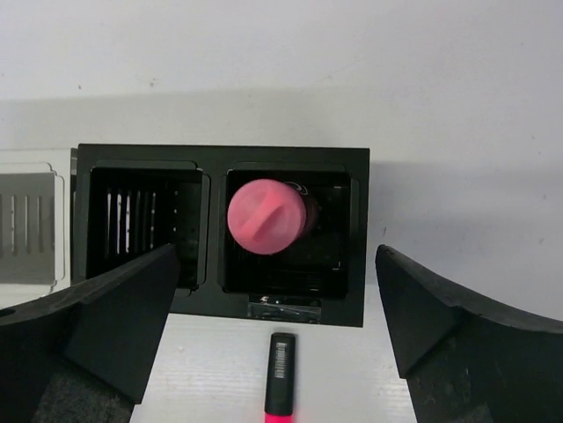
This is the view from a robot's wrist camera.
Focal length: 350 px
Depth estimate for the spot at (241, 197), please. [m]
0.19 m
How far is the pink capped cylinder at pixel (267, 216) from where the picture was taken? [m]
0.18 m
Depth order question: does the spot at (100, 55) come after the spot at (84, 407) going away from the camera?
yes
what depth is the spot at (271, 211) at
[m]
0.18 m
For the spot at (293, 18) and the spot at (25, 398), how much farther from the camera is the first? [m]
0.27 m
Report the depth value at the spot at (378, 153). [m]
0.33 m
